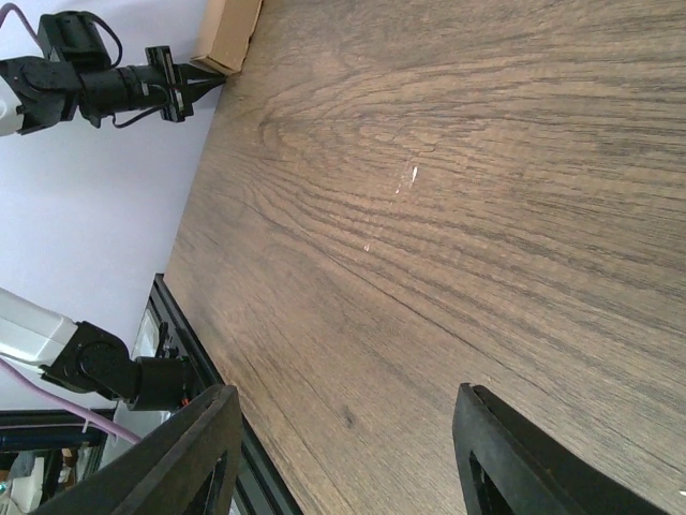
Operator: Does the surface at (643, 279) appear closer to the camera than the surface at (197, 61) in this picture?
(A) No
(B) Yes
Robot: (B) Yes
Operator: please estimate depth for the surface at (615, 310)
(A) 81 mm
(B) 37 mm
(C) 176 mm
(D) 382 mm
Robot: (C) 176 mm
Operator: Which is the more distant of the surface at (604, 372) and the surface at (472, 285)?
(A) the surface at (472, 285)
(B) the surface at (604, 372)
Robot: (A) the surface at (472, 285)
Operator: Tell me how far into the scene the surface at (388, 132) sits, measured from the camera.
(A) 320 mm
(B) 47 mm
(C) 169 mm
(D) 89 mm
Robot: (A) 320 mm
